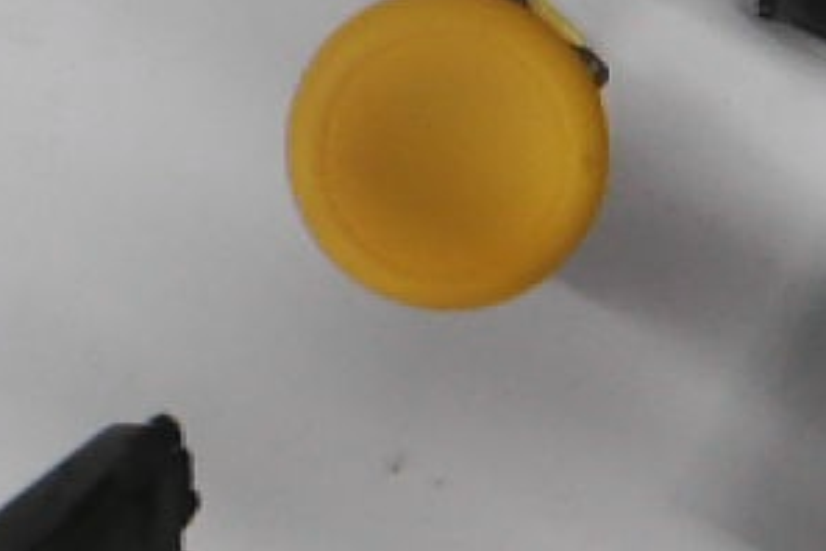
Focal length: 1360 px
Let me know the depth of the yellow button at pixel (x=446, y=121). [centimeters]
15.9

Jaw opening for the yellow button at pixel (x=446, y=121)? [centimeters]
3.8

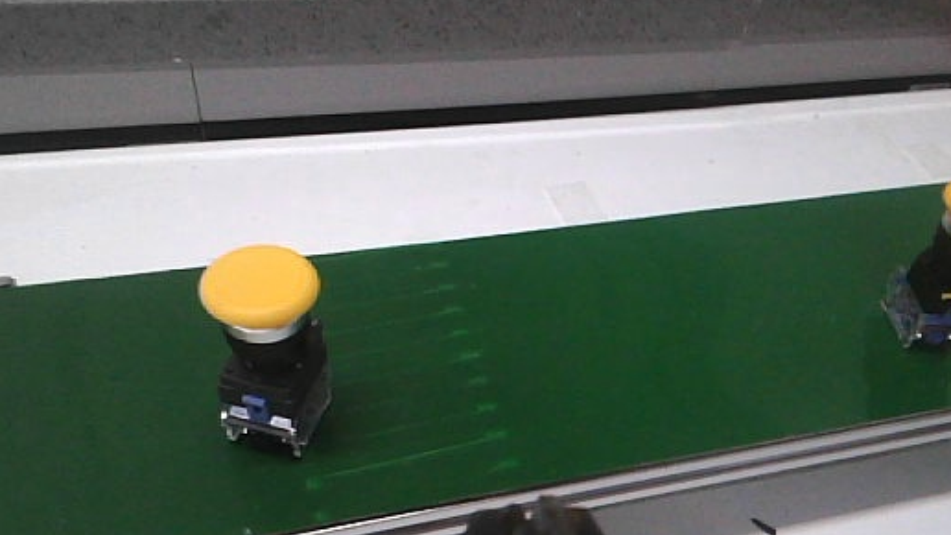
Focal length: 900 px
Let me know the depth of the yellow button at pixel (x=258, y=286). [centimeters]
30.3

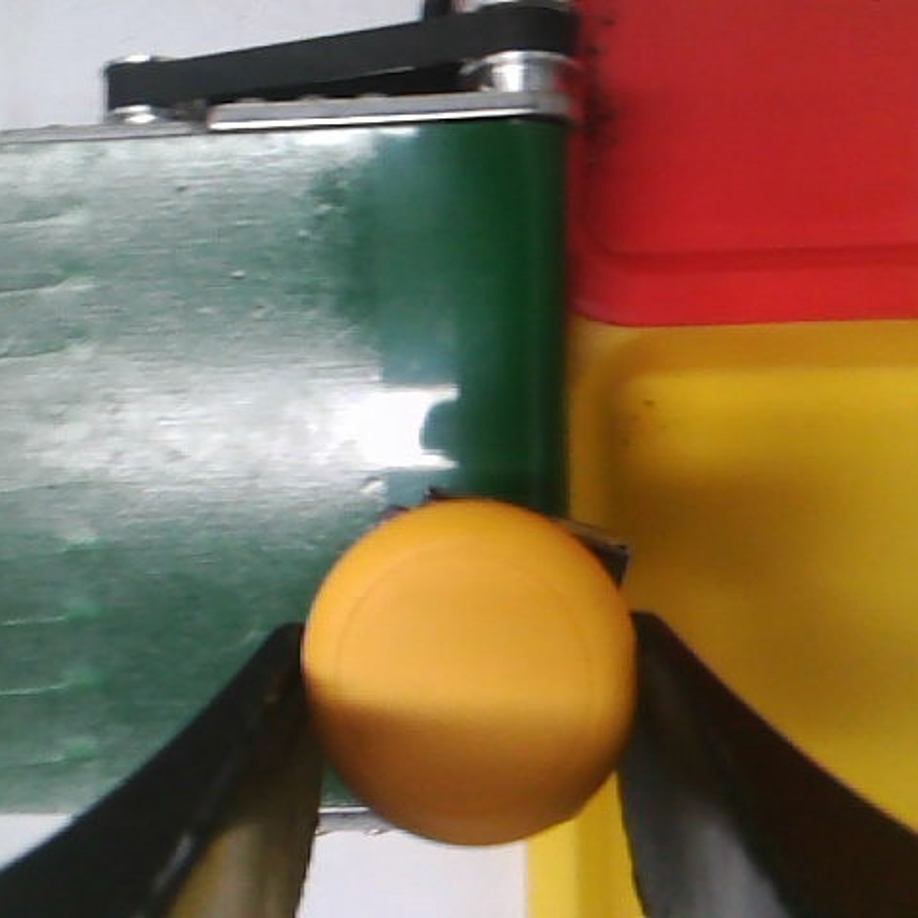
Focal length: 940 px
Let me know the depth of the yellow button at pixel (x=473, y=683). [centimeters]
9.8

